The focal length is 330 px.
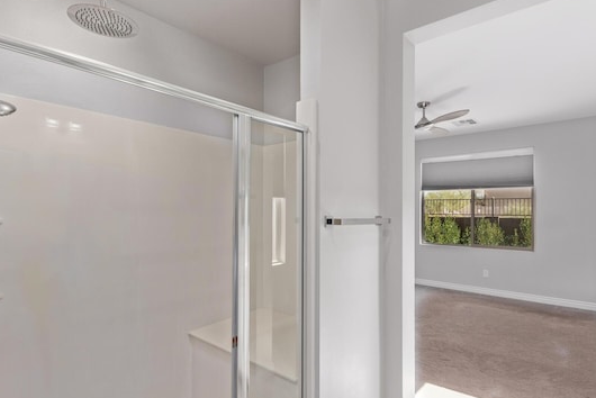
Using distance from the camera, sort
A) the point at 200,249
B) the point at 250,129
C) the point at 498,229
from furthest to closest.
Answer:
the point at 498,229
the point at 200,249
the point at 250,129

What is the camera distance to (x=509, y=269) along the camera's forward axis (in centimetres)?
517

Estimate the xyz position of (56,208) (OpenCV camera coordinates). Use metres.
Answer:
(-1.09, 0.04, 1.57)

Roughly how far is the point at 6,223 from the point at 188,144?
0.92m

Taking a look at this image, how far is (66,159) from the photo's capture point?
5.25ft

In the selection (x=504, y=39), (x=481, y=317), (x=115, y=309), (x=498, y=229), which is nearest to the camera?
(x=115, y=309)

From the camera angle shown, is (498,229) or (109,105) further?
(498,229)

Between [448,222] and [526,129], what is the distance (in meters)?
1.96

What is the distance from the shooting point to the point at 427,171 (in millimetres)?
6283

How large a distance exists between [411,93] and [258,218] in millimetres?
1248

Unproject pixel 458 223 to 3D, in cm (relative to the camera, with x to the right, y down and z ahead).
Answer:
(292, 44, 596)

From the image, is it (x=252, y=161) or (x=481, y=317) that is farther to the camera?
(x=481, y=317)

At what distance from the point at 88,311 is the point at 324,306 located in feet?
3.62

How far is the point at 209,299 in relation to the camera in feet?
6.76

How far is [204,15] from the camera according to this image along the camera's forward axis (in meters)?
2.20

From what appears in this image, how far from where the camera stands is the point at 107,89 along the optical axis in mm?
1643

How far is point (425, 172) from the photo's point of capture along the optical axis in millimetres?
6296

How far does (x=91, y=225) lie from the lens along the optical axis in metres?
1.67

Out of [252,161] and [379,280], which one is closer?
[252,161]

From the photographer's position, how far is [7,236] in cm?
140

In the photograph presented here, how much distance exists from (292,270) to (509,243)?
5181 mm

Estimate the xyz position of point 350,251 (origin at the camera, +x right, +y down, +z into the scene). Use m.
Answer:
(0.28, 0.27, 1.74)

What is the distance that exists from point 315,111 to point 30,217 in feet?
4.30
